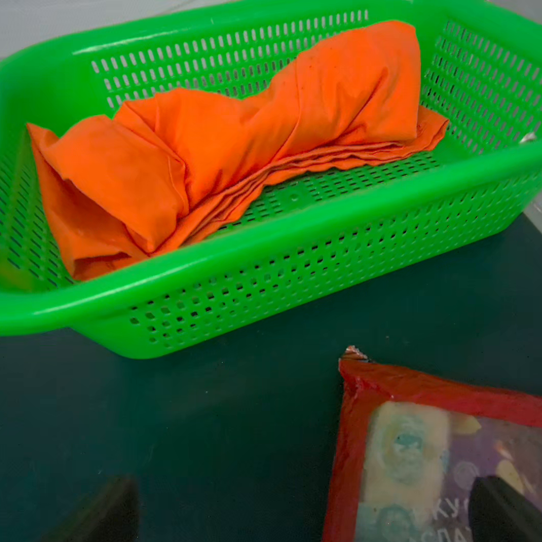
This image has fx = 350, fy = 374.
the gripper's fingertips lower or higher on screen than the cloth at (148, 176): lower
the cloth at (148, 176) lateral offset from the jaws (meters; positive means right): -0.096
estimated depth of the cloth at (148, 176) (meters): 0.231
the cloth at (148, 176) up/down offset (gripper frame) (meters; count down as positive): -0.057
